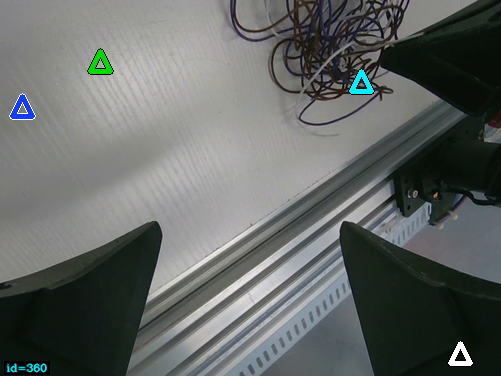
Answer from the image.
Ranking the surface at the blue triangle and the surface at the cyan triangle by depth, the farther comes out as the surface at the cyan triangle.
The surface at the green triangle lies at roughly 19 cm from the camera.
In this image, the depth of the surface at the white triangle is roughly 6 cm.
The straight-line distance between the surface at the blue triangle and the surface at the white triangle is 22 cm.
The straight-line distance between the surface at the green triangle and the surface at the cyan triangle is 23 cm.
